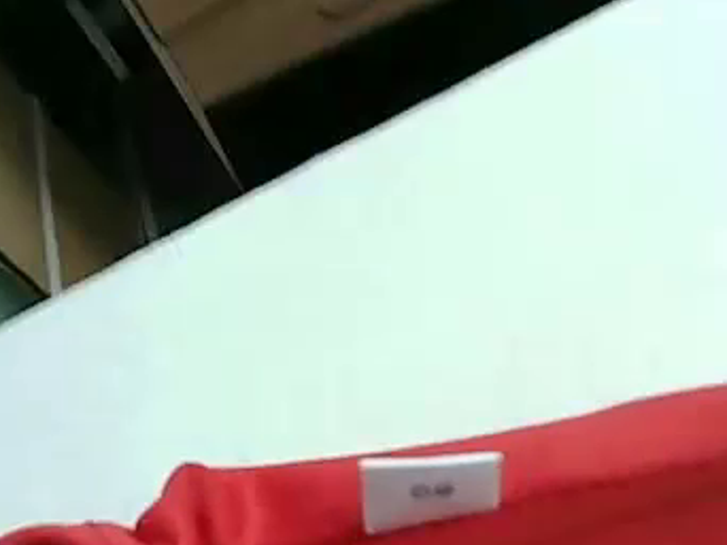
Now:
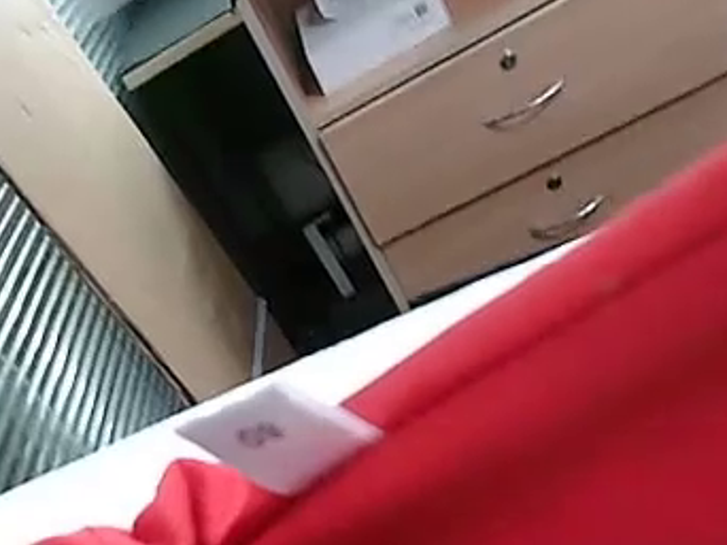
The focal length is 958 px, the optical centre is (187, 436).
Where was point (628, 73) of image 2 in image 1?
out of view
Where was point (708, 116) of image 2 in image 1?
out of view
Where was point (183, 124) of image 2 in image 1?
out of view
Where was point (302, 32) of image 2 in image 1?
out of view
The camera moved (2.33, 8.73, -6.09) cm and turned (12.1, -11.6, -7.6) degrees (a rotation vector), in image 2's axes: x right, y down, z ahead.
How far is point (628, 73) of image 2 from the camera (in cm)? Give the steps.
Same point in image 1: out of view, so can't triangulate
Estimated depth: about 162.8 cm
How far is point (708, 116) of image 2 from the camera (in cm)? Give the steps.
Same point in image 1: out of view, so can't triangulate
Estimated depth: about 165.2 cm
